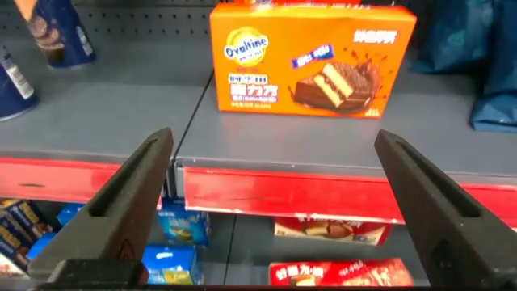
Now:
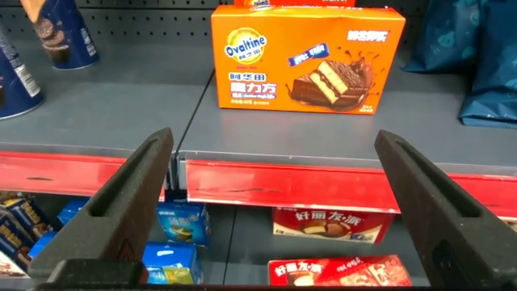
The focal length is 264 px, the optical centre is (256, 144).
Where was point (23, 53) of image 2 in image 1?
[14, 53]
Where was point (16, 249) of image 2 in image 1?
[15, 250]
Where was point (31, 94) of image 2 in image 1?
[25, 96]
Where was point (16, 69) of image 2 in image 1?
[8, 71]
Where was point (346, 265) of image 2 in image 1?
[349, 269]
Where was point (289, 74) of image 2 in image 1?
[292, 77]
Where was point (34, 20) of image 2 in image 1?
[27, 19]
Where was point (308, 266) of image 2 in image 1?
[310, 269]
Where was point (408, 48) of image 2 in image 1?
[415, 47]
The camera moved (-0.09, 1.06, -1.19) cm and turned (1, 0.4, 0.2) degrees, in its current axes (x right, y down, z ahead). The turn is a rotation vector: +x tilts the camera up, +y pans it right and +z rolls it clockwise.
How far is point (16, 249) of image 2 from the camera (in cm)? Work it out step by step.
Same point in image 1: (15, 250)
Lens distortion: small
Corrected for the turn = (15, 250) rotated by (-1, -0.4, -0.2) degrees = (10, 257)
Parallax in y = 257 − 249 = 8 px, too small to triangulate
Depth ≈ 54.2 cm
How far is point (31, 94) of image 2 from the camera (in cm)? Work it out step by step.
Same point in image 1: (25, 96)
Lens distortion: small
Corrected for the turn = (25, 96) rotated by (-1, -0.4, -0.2) degrees = (22, 101)
Parallax in x = 22 − 31 = -9 px, too small to triangulate
Depth ≈ 31.2 cm
